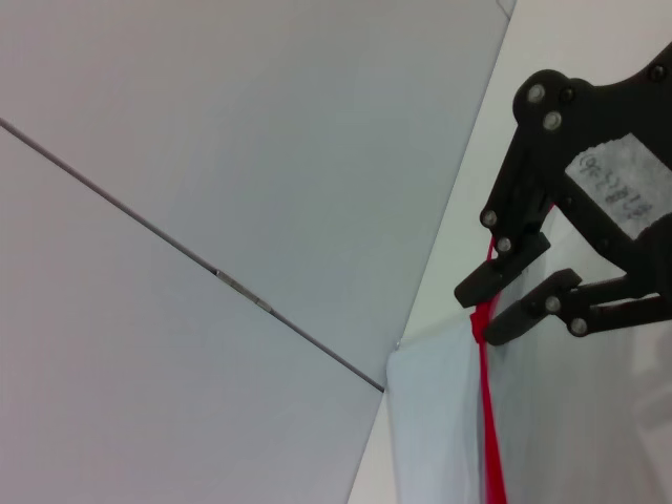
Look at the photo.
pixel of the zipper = [490, 442]
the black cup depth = not visible
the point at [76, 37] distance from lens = 33.3 centimetres
